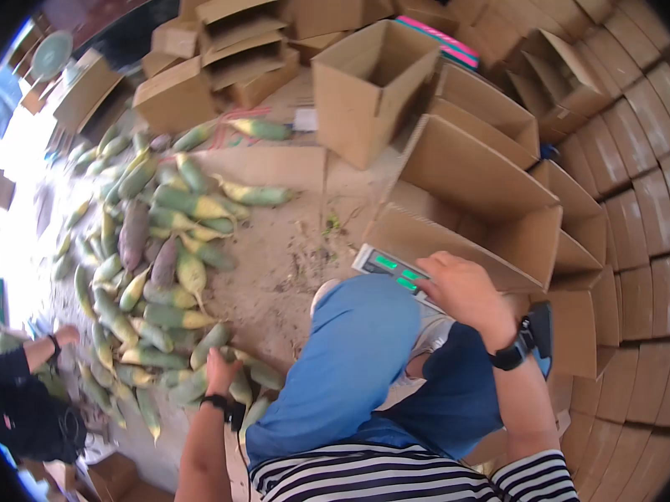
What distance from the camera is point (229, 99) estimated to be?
2.737 feet

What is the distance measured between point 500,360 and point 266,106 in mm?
997

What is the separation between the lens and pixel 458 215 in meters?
0.637

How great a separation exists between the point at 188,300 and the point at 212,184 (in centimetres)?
34.8

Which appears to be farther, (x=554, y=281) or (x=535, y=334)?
(x=554, y=281)

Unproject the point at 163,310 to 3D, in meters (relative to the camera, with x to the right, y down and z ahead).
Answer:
(-0.457, 0.156, 0.562)

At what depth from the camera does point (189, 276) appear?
2.049 feet

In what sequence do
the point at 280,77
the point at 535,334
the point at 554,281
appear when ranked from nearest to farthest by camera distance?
the point at 535,334
the point at 554,281
the point at 280,77

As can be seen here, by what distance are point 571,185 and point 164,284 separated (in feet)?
4.051

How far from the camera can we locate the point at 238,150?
0.728m

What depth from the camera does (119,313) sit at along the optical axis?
539mm

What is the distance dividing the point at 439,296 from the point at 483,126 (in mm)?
474

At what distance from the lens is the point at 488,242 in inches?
24.03

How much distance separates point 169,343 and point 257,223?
424mm

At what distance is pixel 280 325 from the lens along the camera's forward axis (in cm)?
68.9

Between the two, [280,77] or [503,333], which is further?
[280,77]

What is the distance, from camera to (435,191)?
2.045 ft

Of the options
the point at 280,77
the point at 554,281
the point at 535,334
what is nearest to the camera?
the point at 535,334

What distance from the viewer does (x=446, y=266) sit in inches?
12.73

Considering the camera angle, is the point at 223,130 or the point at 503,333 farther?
the point at 223,130

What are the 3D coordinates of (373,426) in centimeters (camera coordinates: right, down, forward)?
(6.1, 28.9, 34.9)

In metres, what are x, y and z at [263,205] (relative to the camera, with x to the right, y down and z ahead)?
(-0.210, -0.132, 0.731)

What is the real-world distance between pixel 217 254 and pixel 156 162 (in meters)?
0.417
